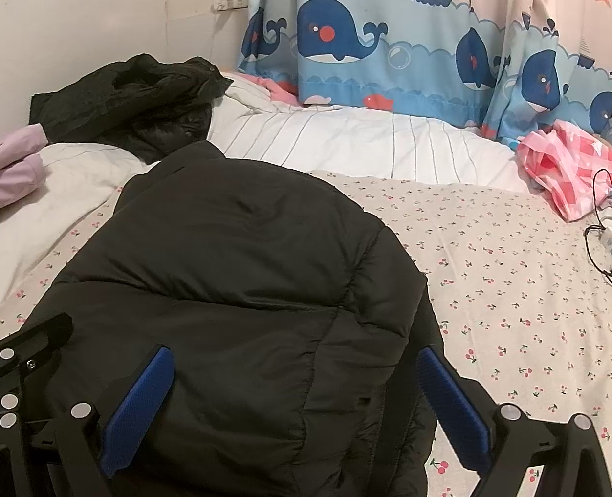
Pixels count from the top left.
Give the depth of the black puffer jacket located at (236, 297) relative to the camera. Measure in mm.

162 mm

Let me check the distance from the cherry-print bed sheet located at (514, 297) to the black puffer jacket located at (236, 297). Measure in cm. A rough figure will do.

39 cm

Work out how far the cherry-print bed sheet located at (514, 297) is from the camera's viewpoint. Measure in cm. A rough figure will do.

35 cm

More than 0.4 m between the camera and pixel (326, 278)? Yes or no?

no

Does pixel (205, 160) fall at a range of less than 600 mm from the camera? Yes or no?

yes

